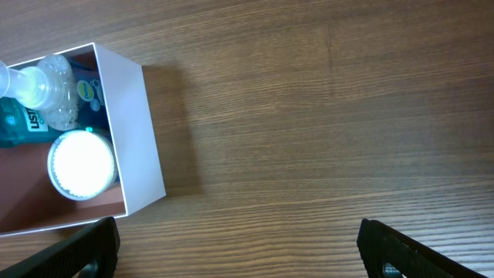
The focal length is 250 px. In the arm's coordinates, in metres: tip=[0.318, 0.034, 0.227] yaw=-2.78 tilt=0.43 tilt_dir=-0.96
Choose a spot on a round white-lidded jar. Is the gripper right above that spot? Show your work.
Round white-lidded jar: at (82, 171)
Spot straight below the gripper: (266, 162)
Gap right in the image ≈ -0.206 m
Gap up in the image ≈ -0.005 m
Image right, in the arm's axes = (cos(yaw), sin(yaw)) = (cos(-2.78), sin(-2.78)) = (-0.935, -0.354)
Image up, in the arm's axes = (-sin(yaw), cos(yaw)) = (0.354, -0.935)
Move = gap right · image right + gap up · image up = -0.206 · (-0.935, -0.354) + (-0.005) · (0.354, -0.935) = (0.191, 0.078) m
Goal = tip + move = (0.318, 0.034) + (0.191, 0.078) = (0.509, 0.112) m
Distance to move = √(0.191² + 0.078²) = 0.206 m
Lined up (within 0.02 m)? 0.206 ≥ 0.02, so no
